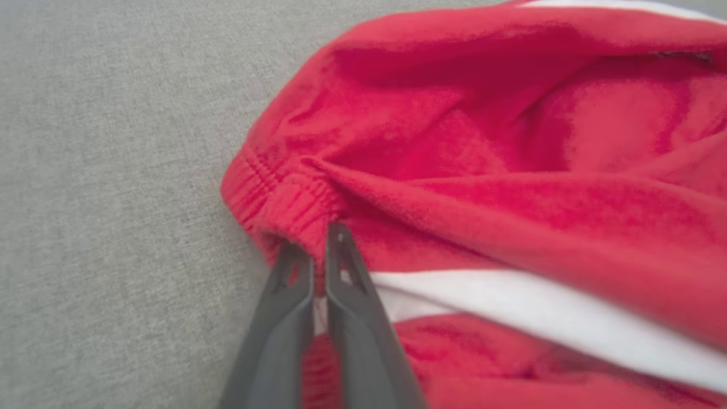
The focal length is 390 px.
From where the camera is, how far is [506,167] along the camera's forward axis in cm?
13.9

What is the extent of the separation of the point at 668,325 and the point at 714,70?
0.374 ft

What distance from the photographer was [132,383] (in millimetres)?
98

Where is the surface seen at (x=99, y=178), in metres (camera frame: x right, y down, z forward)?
(-0.090, -0.009, 0.127)

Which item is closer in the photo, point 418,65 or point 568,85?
point 418,65

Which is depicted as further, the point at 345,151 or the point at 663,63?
the point at 663,63

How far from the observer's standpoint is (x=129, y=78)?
15.6cm

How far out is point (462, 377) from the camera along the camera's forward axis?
0.100 metres

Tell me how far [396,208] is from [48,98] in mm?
145

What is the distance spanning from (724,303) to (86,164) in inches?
7.35

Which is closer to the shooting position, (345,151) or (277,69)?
(345,151)

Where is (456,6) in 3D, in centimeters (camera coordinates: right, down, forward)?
(5.8, -12.4, 24.6)

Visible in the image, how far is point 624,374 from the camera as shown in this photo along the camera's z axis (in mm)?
107

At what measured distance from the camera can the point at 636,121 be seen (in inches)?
5.57

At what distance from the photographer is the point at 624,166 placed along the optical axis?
13.4 cm

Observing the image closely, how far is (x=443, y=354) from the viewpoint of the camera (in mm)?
103
